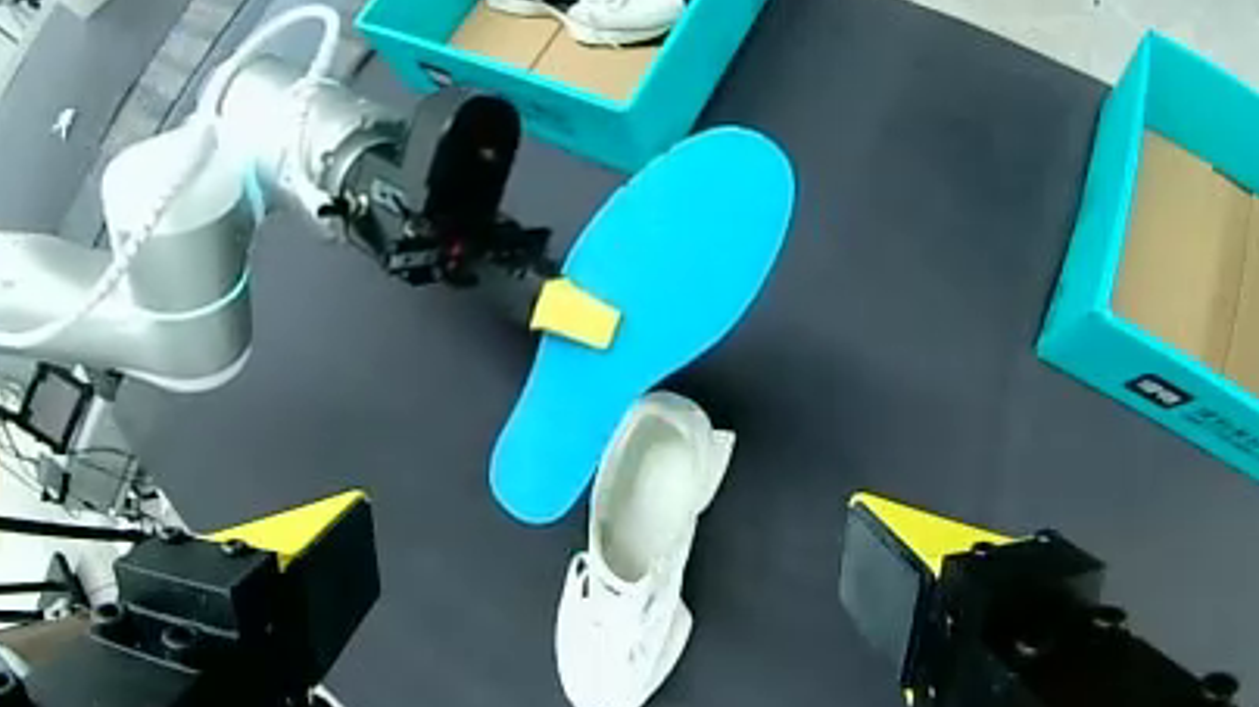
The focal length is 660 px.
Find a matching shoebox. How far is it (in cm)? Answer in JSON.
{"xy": [615, 107], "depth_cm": 53.0}
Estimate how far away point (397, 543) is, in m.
0.601
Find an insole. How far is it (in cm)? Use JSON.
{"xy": [677, 250], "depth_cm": 31.2}
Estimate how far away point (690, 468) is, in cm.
48.9
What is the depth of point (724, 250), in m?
0.302
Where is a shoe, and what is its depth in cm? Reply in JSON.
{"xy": [621, 615], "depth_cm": 42.6}
